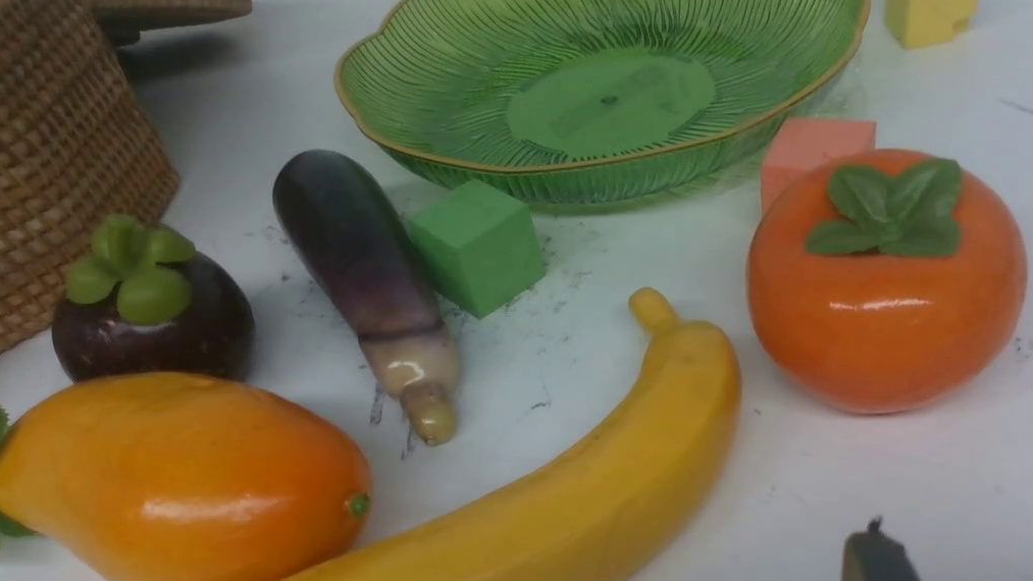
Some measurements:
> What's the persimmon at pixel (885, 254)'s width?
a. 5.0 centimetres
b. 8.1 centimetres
b
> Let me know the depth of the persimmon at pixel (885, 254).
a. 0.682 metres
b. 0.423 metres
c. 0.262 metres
c
